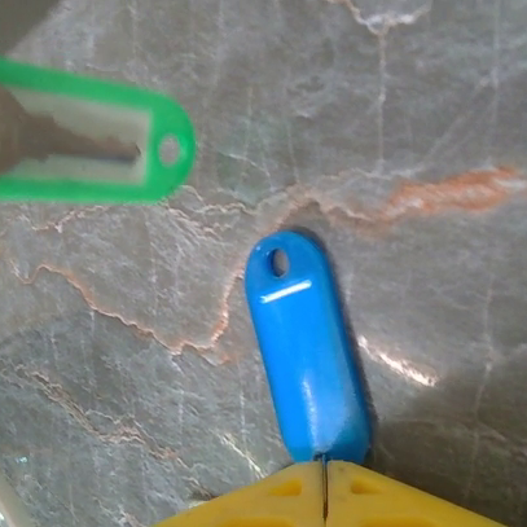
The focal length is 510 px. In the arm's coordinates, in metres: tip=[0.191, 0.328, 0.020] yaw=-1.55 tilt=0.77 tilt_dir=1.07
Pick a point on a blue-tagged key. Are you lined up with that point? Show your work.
Blue-tagged key: pixel (306, 350)
Going straight down, the gripper lands at: (347, 475)
Gap right in the picture ≈ -0.005 m
Gap up in the picture ≈ 0.024 m
Picture right, in the arm's axes = (cos(yaw), sin(yaw)) = (cos(-1.55), sin(-1.55)) = (0.021, -1.000)
Picture up, in the arm's axes = (-sin(yaw), cos(yaw)) = (1.000, 0.021)
Move = gap right · picture right + gap up · picture up = -0.005 · (0.021, -1.000) + 0.024 · (1.000, 0.021) = (0.024, 0.006) m
New position = tip + move = (0.191, 0.328) + (0.024, 0.006) = (0.215, 0.334) m
Length of the move = √(0.024² + 0.006²) = 0.025 m
Lined up (within 0.02 m)? 0.025 ≥ 0.02, so no
